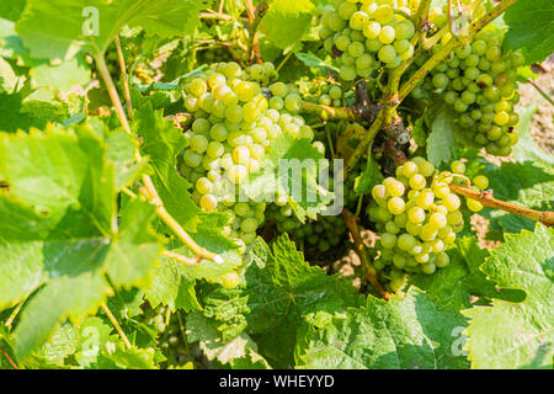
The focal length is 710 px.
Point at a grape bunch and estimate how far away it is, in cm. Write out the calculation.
Location: (234, 139)
Edges: (227, 234), (244, 72)
Size in pixels = √((244 − 227)² + (234 − 72)²) = 163 px
True size ≈ 12.8 cm
Distance = focal length × true size / size in pixels = 710 × 12.8 / 163 = 55.8 cm
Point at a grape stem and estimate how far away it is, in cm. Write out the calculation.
Location: (147, 177)
Edges: (95, 57), (216, 261)
Size in pixels = √((216 − 95)² + (261 − 57)²) = 237 px
True size ≈ 14.7 cm
Distance = focal length × true size / size in pixels = 710 × 14.7 / 237 = 44.0 cm
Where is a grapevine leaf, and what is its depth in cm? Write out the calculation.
Location: (385, 336)
Edges: (297, 345), (464, 325)
Size in pixels = √((464 − 297)² + (345 − 325)²) = 168 px
True size ≈ 12.4 cm
Distance = focal length × true size / size in pixels = 710 × 12.4 / 168 = 52.4 cm
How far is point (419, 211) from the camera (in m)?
0.574
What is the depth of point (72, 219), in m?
0.424
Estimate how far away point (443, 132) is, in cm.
65.5
